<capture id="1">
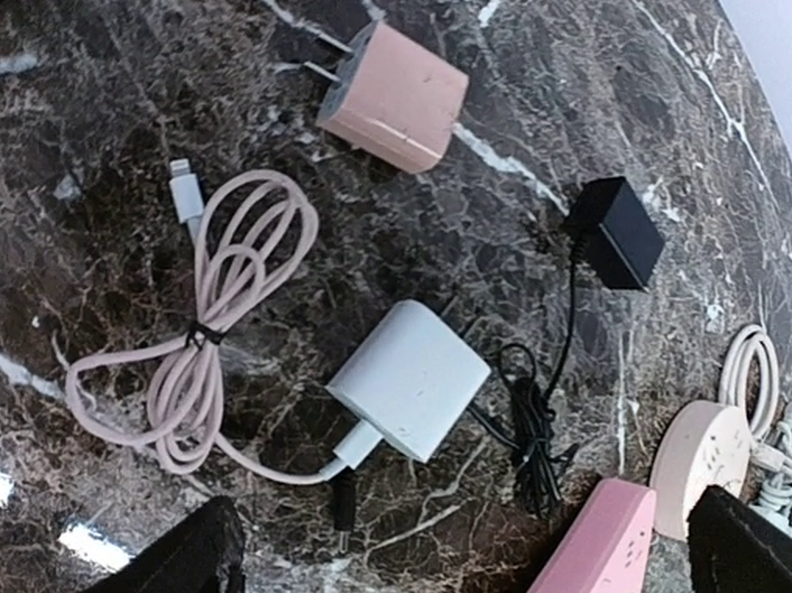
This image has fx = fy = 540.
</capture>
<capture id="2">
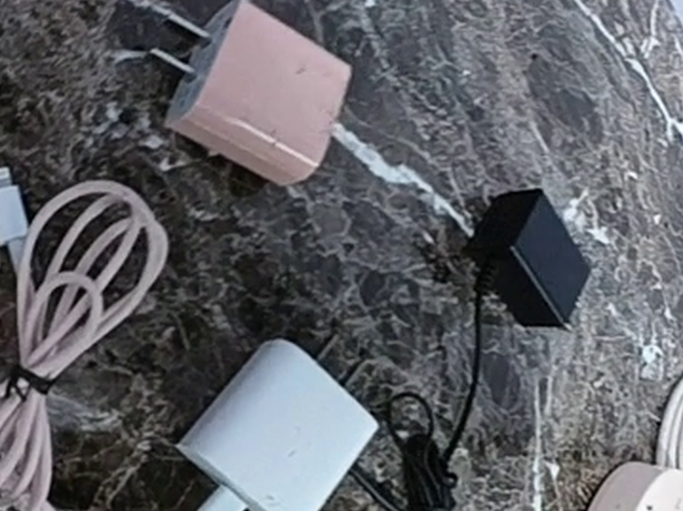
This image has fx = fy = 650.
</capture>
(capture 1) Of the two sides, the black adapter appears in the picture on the right.
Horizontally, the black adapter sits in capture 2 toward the right.
